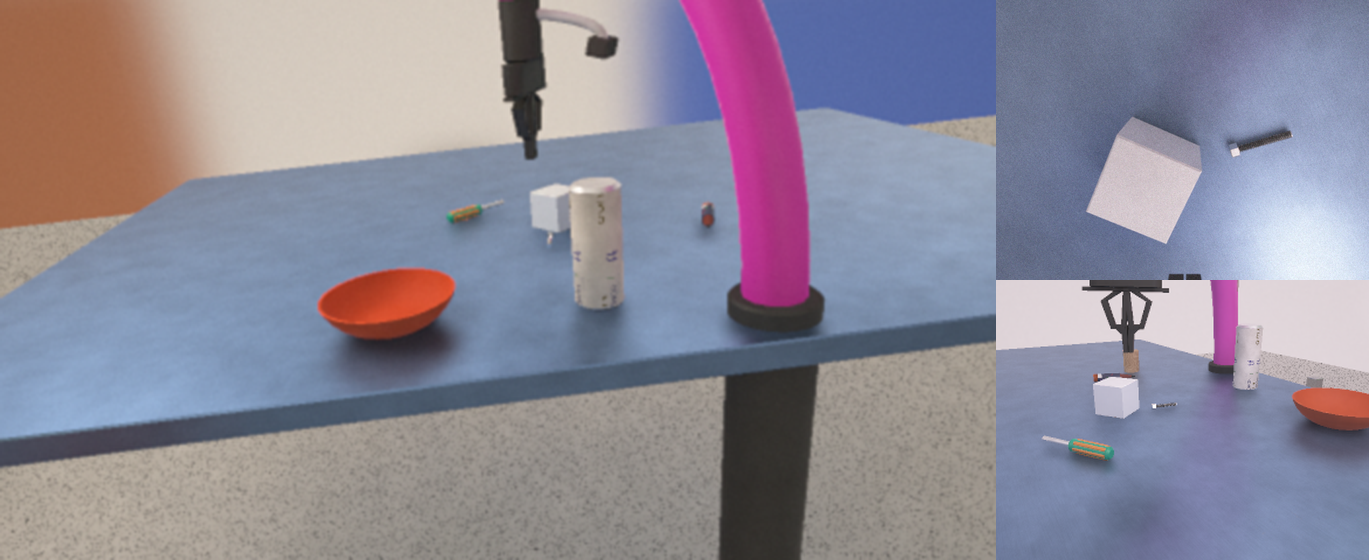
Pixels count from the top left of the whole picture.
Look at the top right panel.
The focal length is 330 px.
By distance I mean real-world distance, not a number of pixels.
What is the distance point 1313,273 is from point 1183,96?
18.3cm

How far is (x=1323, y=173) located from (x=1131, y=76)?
16.1 centimetres

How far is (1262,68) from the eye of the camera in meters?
0.231

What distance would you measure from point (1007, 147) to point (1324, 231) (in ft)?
0.843

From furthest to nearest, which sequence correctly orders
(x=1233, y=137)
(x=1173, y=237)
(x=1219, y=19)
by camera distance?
(x=1173, y=237) → (x=1233, y=137) → (x=1219, y=19)

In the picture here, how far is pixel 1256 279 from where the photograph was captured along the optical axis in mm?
277

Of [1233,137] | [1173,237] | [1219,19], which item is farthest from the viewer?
[1173,237]

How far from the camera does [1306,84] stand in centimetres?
23.4

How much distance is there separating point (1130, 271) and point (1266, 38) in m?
0.214

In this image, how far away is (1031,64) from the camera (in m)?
0.234

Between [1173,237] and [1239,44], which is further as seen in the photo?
[1173,237]

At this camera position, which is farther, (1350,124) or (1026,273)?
(1026,273)

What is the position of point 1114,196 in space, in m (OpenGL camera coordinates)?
(-0.042, -0.034, -0.201)

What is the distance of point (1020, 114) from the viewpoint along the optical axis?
244 mm

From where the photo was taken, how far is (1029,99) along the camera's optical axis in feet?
0.791

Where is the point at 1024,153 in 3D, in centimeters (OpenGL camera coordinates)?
(-12.1, -1.0, -25.2)

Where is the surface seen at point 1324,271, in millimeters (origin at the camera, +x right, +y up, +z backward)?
(119, -109, -274)

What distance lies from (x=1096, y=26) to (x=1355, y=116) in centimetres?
19.5

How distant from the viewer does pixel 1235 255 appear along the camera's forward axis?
27.2cm

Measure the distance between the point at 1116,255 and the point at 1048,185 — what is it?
3.16 inches

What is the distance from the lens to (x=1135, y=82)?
0.774ft

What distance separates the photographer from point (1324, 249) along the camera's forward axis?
269 mm
